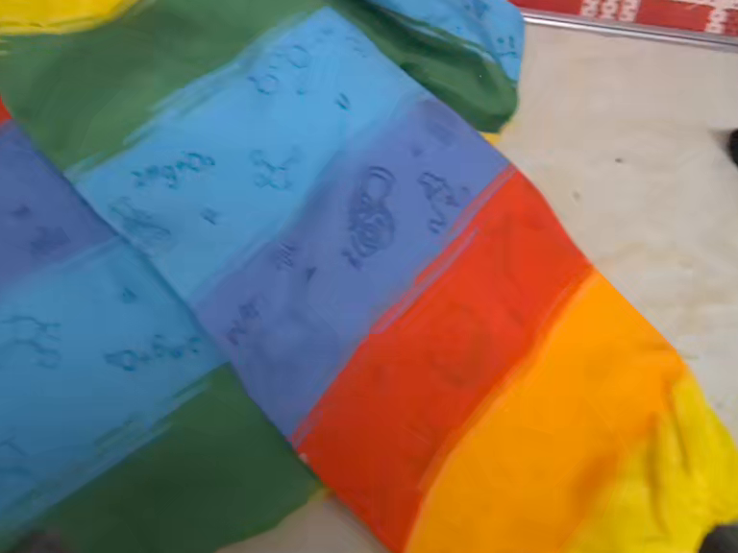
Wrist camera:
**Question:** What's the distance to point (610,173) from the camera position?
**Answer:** 0.392 m

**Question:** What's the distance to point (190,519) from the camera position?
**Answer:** 0.221 m

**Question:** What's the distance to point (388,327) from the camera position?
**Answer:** 0.254 m

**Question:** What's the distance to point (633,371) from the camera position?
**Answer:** 0.292 m

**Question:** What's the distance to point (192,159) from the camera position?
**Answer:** 0.237 m

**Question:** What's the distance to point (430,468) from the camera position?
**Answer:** 0.255 m

